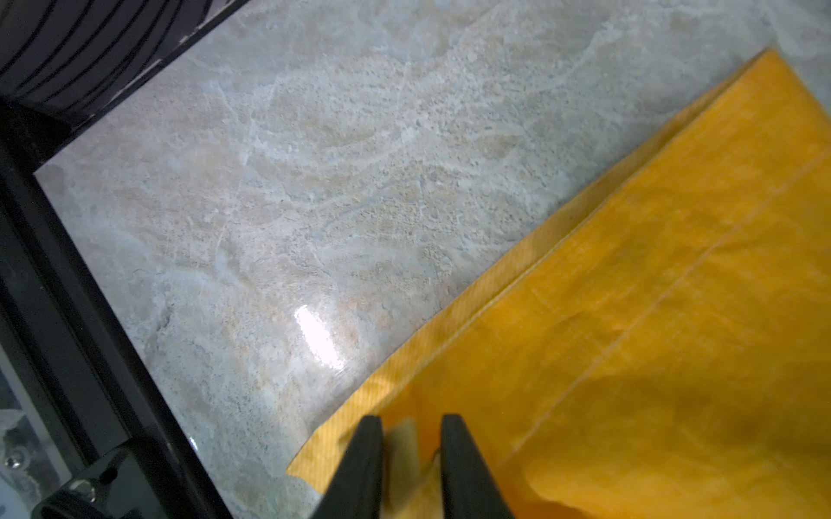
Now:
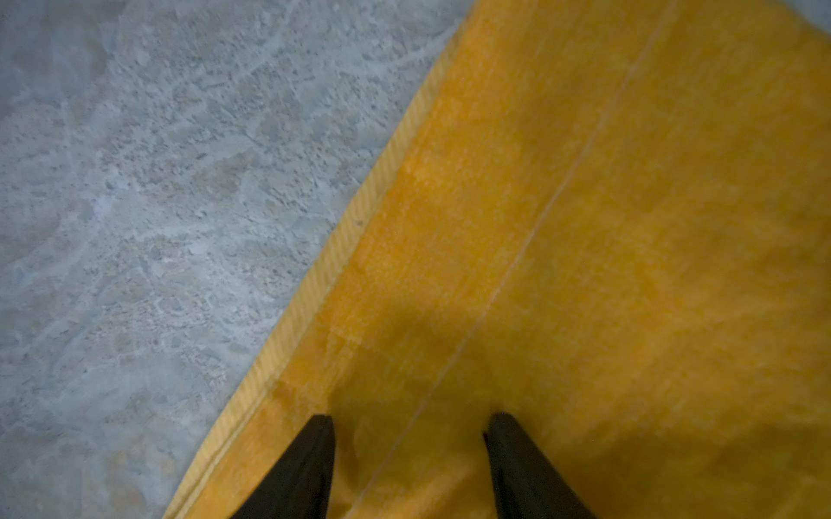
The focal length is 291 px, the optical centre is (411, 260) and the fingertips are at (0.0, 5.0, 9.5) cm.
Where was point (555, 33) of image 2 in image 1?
[735, 157]
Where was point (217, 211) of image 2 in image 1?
[486, 165]
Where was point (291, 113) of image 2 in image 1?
[556, 124]
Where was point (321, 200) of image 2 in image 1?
[557, 182]
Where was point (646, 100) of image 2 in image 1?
[781, 211]
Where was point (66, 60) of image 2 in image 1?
[420, 39]
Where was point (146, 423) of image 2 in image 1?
[380, 285]
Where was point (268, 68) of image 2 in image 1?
[550, 93]
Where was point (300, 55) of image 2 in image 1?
[573, 93]
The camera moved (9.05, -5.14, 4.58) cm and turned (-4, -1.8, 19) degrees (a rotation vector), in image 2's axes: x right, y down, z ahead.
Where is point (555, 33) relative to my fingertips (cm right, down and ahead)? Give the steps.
Match in image 1: (735, 157)
Lens distortion: small
Corrected for the turn = (735, 157) rotated by (4, 1.8, -19) degrees = (711, 19)
Shift in x = 711 - 555 = 156 px
Pixels from centre = 711 - 411 = 300 px
Depth = (focal length * move right - pixels from centre * move ahead) / shift = (291 * 9.05 - 300 * 4.58) / 156 = (2633.55 - 1374) / 156 = 1259.55 / 156 = 8.1 cm
Right of the camera ≈ 4.0 cm
Down from the camera ≈ -5.9 cm
From the fingertips = (right, down, depth) - fingertips = (4.0, -5.9, 8.1) - (0.0, 5.0, 9.5) = (4.0, -10.9, -1.4) cm
Between the fingers? no
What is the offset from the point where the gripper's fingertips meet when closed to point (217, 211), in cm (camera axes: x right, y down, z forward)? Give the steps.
Match in image 1: (486, 165)
Lens distortion: small
Corrected for the turn = (486, 165) rotated by (4, 1.8, -19) degrees = (458, 120)
Shift in x = 458 - 217 = 241 px
Pixels from centre = 458 - 411 = 47 px
Depth = (focal length * move right - pixels from centre * move ahead) / shift = (291 * 9.05 - 47 * 4.58) / 241 = (2633.55 - 215.26) / 241 = 2418.29 / 241 = 10.0 cm
Right of the camera = (x - centre x) * depth / focal length = (217 - 411) * 10.0 / 291 = -6.7 cm
Down from the camera = (y - centre y) * depth / focal length = (211 - 260) * 10.0 / 291 = -1.7 cm
From the fingertips = (right, down, depth) - fingertips = (-6.7, -1.7, 10.0) - (0.0, 5.0, 9.5) = (-6.7, -6.7, 0.5) cm
Between the fingers? no
